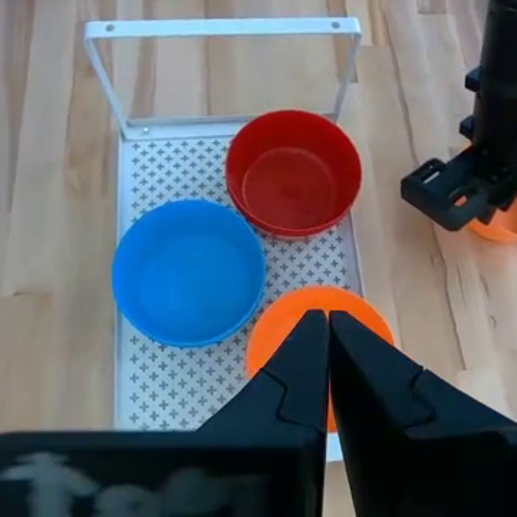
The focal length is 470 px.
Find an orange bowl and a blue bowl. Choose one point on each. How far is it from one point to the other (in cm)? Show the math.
Orange bowl: pixel (329, 295), depth ~ 38.4 cm
Blue bowl: pixel (188, 256), depth ~ 41.6 cm
Difference in the image plane ~ 12.6 cm
Depth difference = 41.6 - 38.4 = 3.2 cm
Distance = sqrt(difference in the image plane**2 + depth difference**2) = sqrt(12.6**2 + 3.2**2) = 13.0 cm
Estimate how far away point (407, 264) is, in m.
0.453
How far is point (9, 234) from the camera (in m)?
0.424
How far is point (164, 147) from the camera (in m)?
0.467
